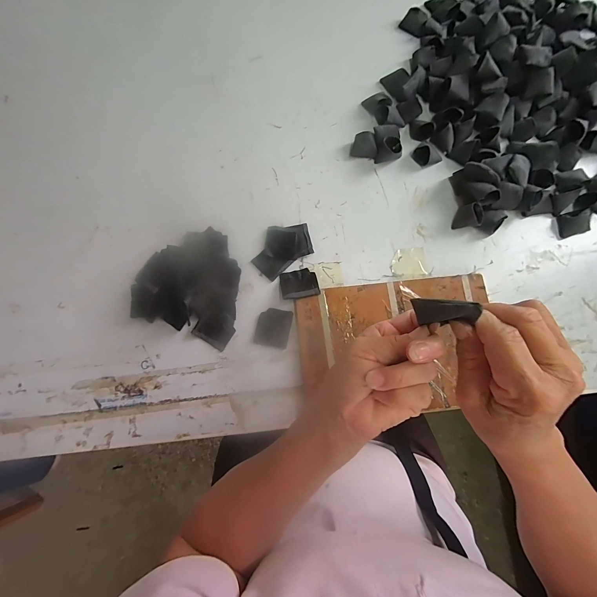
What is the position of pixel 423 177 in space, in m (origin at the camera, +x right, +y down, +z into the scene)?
(0.206, -0.199, 0.478)

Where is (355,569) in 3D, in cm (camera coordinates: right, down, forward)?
(4.2, 19.9, 21.3)

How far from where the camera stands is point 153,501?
3.619 ft

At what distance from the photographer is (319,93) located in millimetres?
523

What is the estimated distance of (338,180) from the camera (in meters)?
0.479

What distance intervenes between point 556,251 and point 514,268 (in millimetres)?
73

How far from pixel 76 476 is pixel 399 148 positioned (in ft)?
5.232

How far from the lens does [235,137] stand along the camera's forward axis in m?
0.507

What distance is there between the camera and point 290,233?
1.472 ft

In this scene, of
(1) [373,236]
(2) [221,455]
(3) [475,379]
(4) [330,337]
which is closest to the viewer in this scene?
(3) [475,379]

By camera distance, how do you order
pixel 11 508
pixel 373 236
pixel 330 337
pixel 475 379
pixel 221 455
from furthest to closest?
pixel 11 508
pixel 221 455
pixel 373 236
pixel 330 337
pixel 475 379

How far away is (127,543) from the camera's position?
3.582 ft

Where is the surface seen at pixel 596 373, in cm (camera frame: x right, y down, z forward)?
(41.7, 10.5, 40.5)

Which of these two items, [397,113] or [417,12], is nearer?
[397,113]

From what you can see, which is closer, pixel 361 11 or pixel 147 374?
pixel 147 374

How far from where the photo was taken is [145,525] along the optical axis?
1.093 metres

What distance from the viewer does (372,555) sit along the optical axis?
228mm

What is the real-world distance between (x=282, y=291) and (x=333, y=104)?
1.163 feet

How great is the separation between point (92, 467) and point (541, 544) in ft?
5.051

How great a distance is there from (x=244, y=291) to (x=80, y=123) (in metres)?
0.471

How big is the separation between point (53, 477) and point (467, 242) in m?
1.587

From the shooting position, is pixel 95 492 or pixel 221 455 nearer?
pixel 221 455

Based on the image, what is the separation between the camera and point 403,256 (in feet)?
1.464
